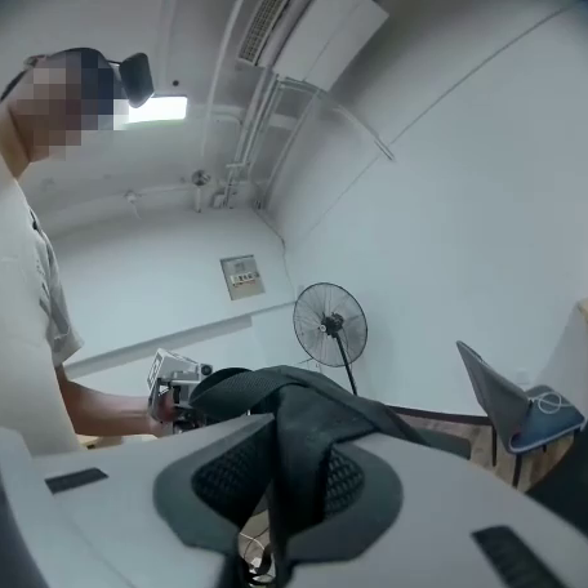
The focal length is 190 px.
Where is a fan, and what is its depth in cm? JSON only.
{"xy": [328, 317], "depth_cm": 173.2}
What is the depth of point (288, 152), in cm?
191.7
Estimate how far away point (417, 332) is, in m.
1.37
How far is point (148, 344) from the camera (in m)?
1.89
